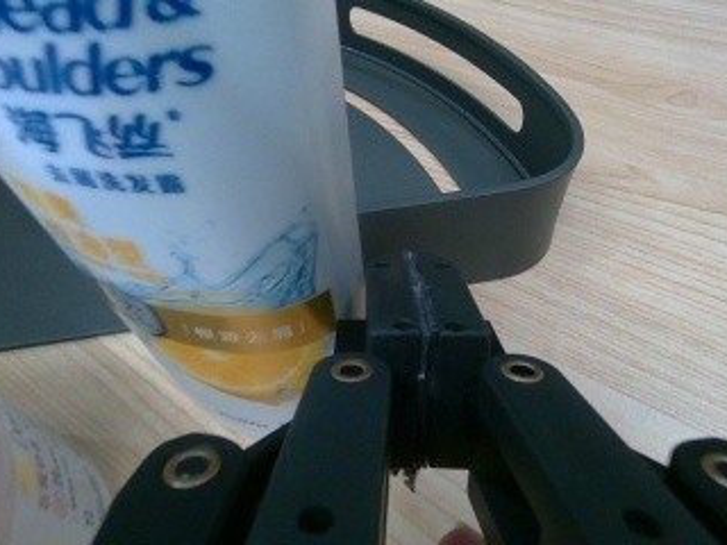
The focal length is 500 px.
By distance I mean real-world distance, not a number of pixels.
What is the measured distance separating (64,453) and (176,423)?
31 mm

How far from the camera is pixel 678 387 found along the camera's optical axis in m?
0.139

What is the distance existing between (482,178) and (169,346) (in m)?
0.135

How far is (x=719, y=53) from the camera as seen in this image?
23.8 cm

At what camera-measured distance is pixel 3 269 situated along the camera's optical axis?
18.0cm

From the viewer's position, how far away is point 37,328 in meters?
0.163

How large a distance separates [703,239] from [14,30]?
0.194 metres

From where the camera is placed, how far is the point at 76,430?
0.465 feet

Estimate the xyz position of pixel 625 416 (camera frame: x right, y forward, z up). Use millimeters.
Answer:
(72, 135, -39)

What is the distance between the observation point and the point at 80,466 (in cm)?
11.9

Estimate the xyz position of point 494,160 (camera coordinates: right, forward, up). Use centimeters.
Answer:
(5.2, 19.6, 4.5)

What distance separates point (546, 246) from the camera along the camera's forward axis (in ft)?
0.548

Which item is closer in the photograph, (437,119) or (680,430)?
(680,430)

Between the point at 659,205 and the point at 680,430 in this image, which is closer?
the point at 680,430

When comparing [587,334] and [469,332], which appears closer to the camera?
[469,332]

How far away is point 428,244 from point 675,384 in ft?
0.263

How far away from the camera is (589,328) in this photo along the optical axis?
0.499ft

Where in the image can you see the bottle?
(162,171)
